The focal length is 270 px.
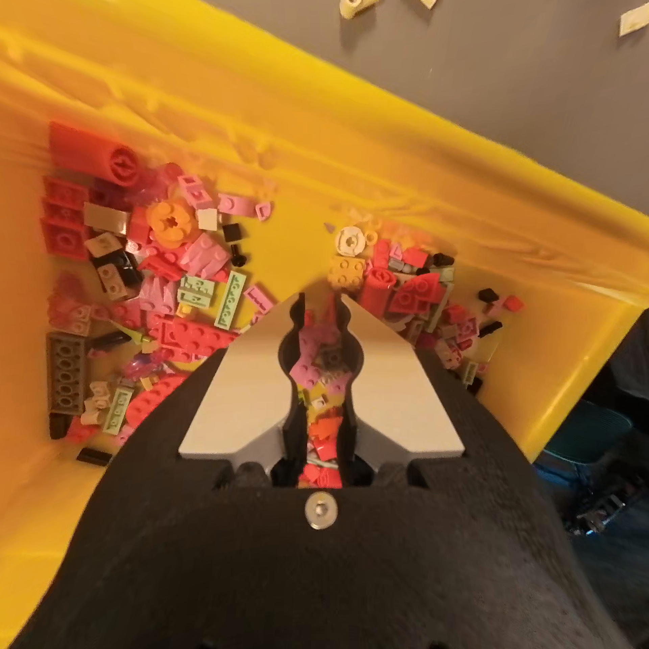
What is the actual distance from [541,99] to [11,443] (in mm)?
313

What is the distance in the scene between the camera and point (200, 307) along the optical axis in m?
0.14

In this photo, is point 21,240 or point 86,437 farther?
point 86,437

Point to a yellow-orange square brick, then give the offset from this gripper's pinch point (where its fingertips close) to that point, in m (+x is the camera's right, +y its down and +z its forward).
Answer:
(345, 275), offset (0.011, -0.011, -0.007)

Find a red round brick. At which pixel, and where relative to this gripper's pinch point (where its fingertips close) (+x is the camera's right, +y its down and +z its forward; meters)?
(377, 286), offset (0.028, -0.005, -0.007)

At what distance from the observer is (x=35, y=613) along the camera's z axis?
4.2cm

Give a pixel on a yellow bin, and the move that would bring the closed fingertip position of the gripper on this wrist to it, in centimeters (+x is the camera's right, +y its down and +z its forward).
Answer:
(316, 123), offset (-0.2, -2.1, -10.3)

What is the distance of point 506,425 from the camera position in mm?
174

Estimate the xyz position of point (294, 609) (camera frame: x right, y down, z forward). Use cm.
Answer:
(-0.4, 4.1, 3.9)

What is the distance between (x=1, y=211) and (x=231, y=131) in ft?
0.34

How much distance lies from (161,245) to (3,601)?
0.542 feet

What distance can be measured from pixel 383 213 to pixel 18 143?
13.6 centimetres

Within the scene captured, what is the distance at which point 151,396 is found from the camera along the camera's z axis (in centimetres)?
15.2

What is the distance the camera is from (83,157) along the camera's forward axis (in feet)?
0.34

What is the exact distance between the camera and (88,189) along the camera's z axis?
116 mm

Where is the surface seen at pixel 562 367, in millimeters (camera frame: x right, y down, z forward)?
(133, 24, 152)

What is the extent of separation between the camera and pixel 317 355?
0.541 feet

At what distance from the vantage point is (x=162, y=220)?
0.392 feet

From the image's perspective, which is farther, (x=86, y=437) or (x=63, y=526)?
(x=86, y=437)
